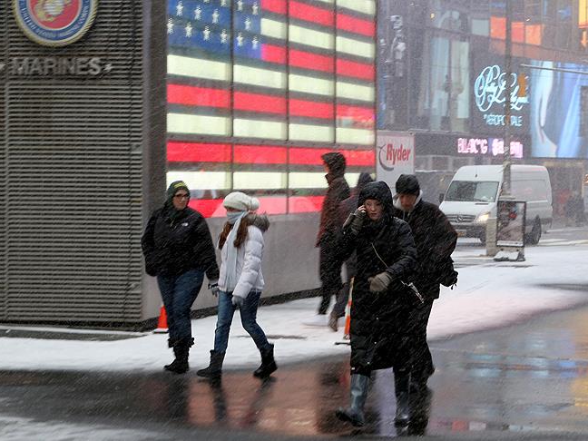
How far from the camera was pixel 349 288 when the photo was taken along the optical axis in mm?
15554

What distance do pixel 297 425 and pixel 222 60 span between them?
896 cm

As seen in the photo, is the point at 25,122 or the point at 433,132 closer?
the point at 25,122

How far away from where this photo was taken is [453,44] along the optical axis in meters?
66.0

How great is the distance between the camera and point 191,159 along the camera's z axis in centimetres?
1663

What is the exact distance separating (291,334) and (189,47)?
3930mm

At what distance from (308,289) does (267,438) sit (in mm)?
11168

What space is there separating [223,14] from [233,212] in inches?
251

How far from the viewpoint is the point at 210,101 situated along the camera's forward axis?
682 inches

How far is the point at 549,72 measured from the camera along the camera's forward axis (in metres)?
79.3

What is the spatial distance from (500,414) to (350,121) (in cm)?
1239

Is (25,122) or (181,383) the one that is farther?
(25,122)

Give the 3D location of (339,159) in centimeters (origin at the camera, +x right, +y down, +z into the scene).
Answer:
(53, -70, 1527)

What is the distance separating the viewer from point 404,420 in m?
9.51

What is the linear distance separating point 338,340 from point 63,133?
4.08 meters

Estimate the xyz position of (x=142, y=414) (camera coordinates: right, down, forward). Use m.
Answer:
(-1.15, 1.47, 10.10)

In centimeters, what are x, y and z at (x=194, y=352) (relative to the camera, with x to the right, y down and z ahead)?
(-102, 136, 1374)

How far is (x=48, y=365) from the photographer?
12.7 m

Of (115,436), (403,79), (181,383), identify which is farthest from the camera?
(403,79)

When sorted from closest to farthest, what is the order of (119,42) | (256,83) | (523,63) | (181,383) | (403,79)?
(181,383) → (119,42) → (256,83) → (403,79) → (523,63)

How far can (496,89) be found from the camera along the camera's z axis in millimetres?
69661

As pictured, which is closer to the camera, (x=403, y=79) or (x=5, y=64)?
(x=5, y=64)

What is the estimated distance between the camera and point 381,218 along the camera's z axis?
9.44 meters
